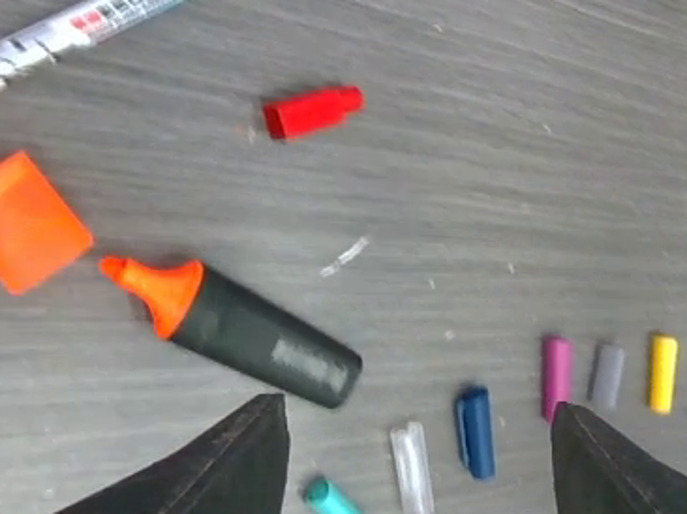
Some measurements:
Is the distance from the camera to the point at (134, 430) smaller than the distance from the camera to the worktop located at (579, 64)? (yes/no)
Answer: yes
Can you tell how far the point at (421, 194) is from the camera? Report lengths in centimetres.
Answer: 29.3
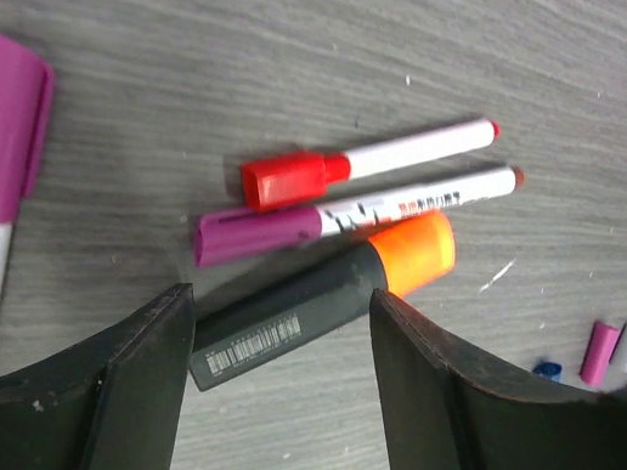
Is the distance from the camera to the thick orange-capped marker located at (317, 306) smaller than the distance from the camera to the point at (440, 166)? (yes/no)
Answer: yes
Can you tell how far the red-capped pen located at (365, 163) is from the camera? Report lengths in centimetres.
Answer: 15.8
